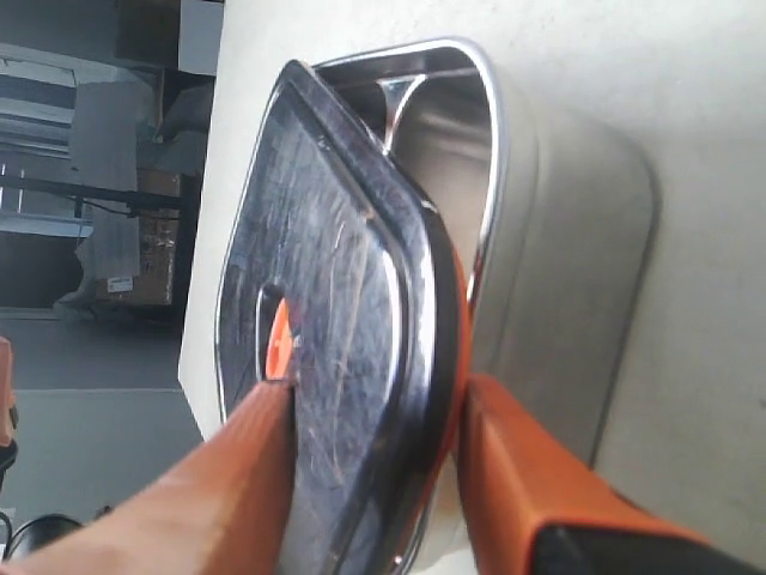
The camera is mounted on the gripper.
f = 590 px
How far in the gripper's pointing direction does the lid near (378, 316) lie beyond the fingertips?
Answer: 1.9 centimetres
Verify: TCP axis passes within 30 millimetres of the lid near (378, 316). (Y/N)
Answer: Y
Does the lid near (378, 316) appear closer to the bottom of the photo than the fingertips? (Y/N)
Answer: N
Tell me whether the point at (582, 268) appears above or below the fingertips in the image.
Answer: above
